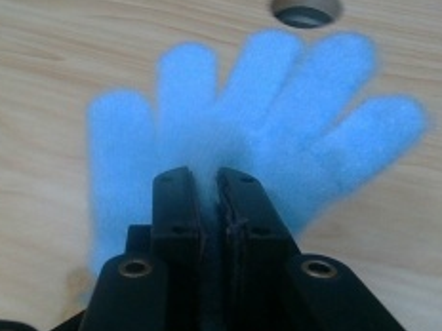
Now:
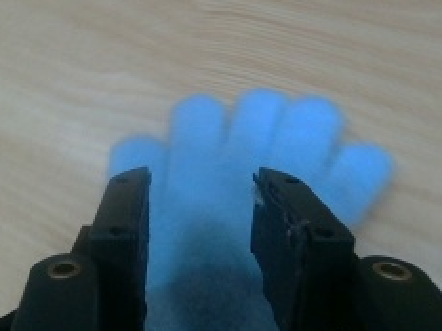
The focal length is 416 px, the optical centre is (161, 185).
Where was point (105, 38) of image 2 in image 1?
out of view
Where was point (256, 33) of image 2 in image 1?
[32, 212]
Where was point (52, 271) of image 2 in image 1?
on the gripper
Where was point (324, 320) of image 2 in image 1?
on the gripper
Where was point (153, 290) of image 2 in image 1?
out of view
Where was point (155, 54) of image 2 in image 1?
out of view
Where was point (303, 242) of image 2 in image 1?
on the gripper
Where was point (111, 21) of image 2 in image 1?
out of view
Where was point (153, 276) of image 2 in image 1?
out of view
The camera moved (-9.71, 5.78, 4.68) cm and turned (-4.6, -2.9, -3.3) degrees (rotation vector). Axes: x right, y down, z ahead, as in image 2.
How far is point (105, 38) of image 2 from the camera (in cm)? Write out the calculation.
In image 1: out of view, so can't triangulate
Depth by eye ≈ 18.4 cm
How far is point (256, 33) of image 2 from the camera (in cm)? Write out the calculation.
In image 1: (32, 212)
Lens distortion: small
Corrected for the turn = (32, 212) rotated by (4.6, 2.9, 3.3) degrees = (55, 172)
Disparity in x = 55 - 256 = -201 px
Pixels from centre = 55 - 161 = -106 px
Depth = (focal length * move right - pixels from centre * move ahead) / disparity = (416 * (-9.71) - (-106) * 4.68) / (-201) = (-4039.36 - (-496.08)) / (-201) = -3543.28 / (-201) = 17.6 cm
